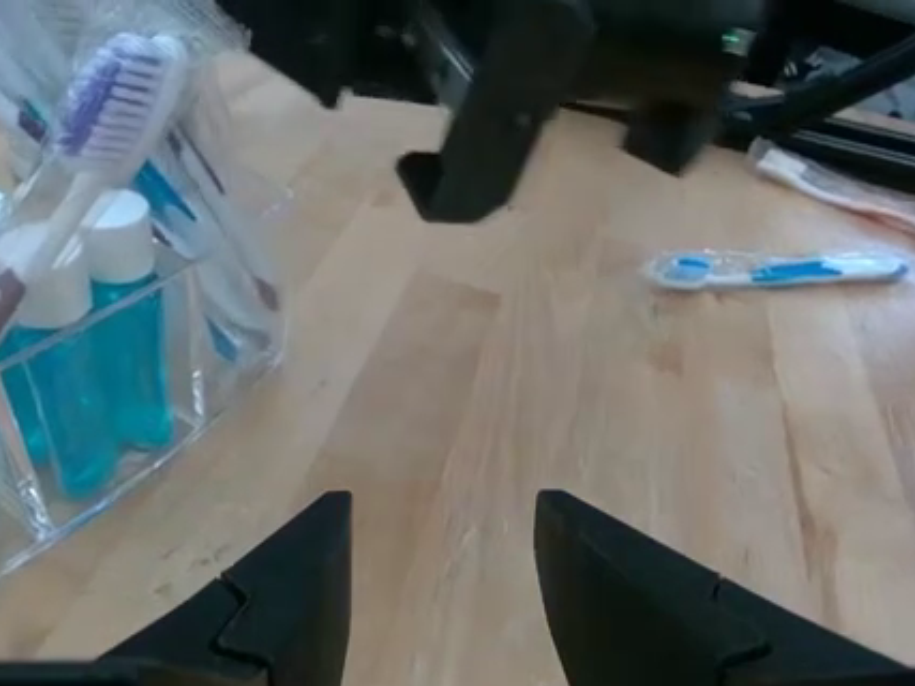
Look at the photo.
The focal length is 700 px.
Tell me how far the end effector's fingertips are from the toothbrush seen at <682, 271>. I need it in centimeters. Measured at the fingertips, my distance to the toothbrush seen at <682, 271> is 33.3 centimetres.
